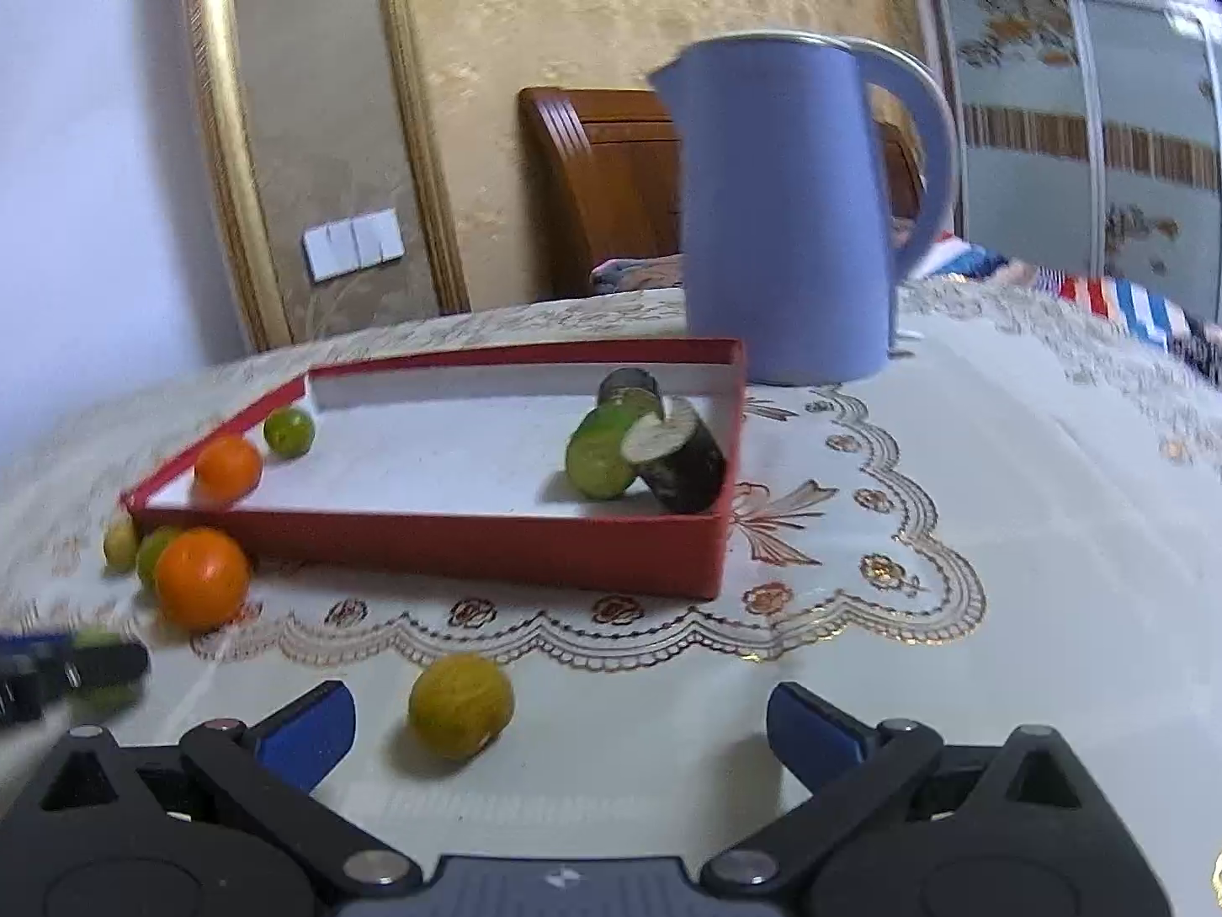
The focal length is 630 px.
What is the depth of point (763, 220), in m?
0.33
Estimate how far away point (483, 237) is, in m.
1.14
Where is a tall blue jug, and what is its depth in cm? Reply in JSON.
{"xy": [797, 210], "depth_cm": 32.3}
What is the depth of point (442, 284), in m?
1.09
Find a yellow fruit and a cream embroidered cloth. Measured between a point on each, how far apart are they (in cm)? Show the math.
Yellow fruit: at (459, 703), depth ≈ 16.3 cm
Cream embroidered cloth: at (958, 539), depth ≈ 21.6 cm
Difference across the image ≈ 19.1 cm
Depth difference = 21.6 - 16.3 = 5.3 cm
Total distance = √(difference across the image² + depth difference²) = √(19.1² + 5.3²) = 19.8 cm
